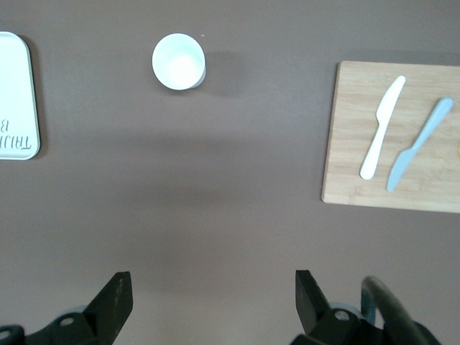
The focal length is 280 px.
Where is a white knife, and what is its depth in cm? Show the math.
Pixel: (385, 108)
Edges: (363, 178), (397, 77)
Apparent size = sqrt((397 - 363)^2 + (178 - 77)^2) = 107 px
Physical size ≈ 17.0 cm
Depth = focal length * physical size / apparent size = 280 * 17.0 / 107 = 44.5 cm
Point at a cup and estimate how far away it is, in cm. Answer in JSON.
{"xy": [177, 57], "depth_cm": 46.2}
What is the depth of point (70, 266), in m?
0.562
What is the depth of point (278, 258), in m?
0.529
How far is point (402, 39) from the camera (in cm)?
44.3
